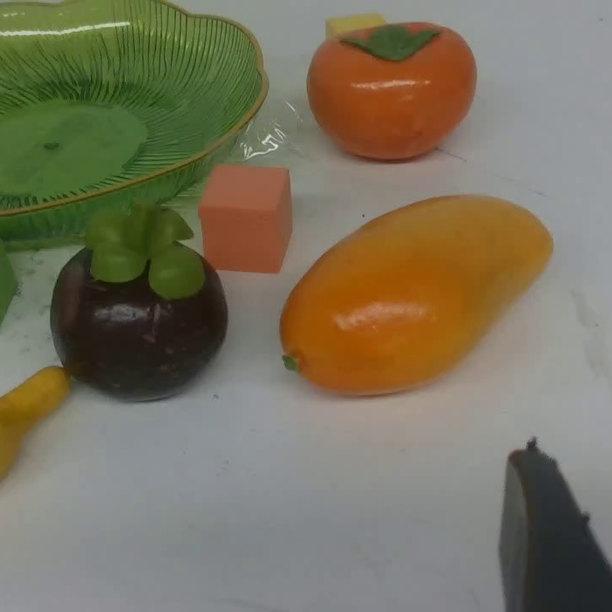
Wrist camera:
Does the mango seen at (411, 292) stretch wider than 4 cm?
Yes.
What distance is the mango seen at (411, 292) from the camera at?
Around 280 mm.
